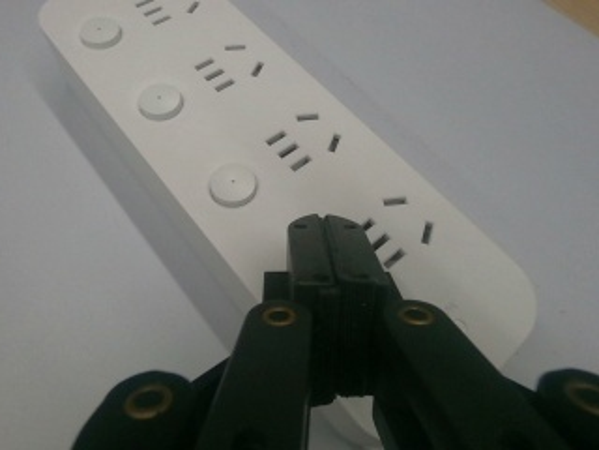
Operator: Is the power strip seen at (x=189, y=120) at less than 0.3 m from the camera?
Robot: yes
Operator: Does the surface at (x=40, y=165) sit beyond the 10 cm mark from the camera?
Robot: yes
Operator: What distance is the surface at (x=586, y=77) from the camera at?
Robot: about 21.3 cm
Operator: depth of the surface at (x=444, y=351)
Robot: about 6.3 cm
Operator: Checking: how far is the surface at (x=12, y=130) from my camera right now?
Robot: about 16.4 cm
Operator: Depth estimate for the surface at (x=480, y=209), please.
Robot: about 17.0 cm
